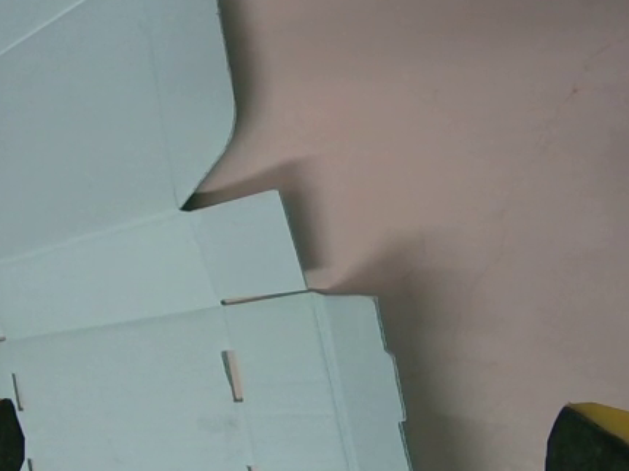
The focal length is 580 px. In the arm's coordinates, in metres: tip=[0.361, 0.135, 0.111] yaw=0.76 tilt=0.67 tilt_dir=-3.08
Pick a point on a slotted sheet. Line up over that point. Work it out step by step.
Slotted sheet: pixel (146, 311)
Spot straight below the gripper: (446, 319)
Offset right in the image ≈ -0.126 m
Offset up in the image ≈ -0.012 m
Image right, in the arm's axes = (cos(yaw), sin(yaw)) = (cos(0.76), sin(0.76)) = (0.725, 0.689)
Image up, in the arm's axes = (-sin(yaw), cos(yaw)) = (-0.689, 0.725)
Move = offset right × image right + offset up × image up = -0.126 × (0.725, 0.689) + (-0.012) × (-0.689, 0.725) = (-0.083, -0.096) m
New position = tip + move = (0.361, 0.135) + (-0.083, -0.096) = (0.278, 0.039) m
Distance to move = √((-0.083)² + (-0.096)²) = 0.127 m
Lined up already (within 0.02 m)? 0.127 ≥ 0.02, so no
